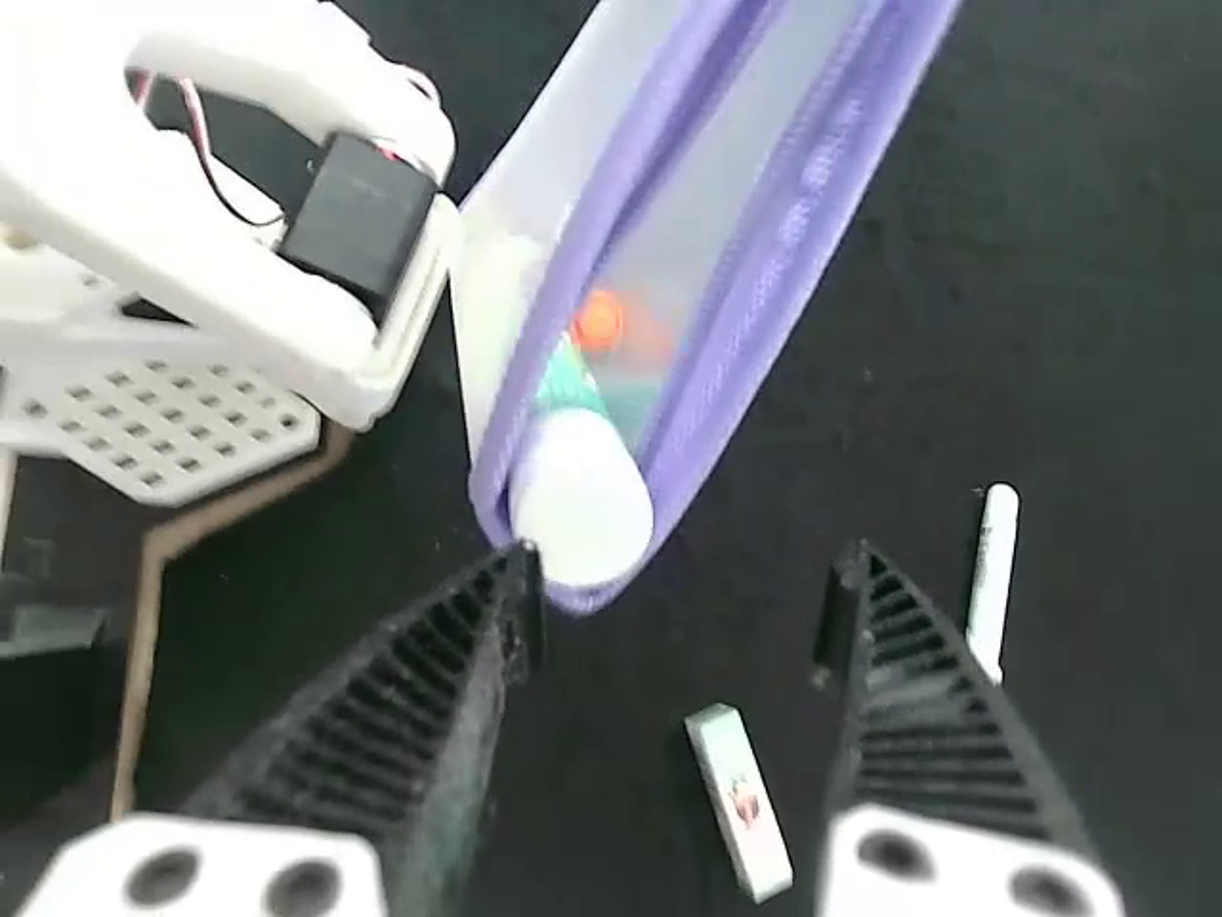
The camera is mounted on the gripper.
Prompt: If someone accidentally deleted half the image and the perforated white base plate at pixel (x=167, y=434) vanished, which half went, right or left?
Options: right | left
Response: left

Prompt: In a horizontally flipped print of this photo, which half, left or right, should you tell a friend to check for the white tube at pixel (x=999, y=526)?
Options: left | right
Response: left

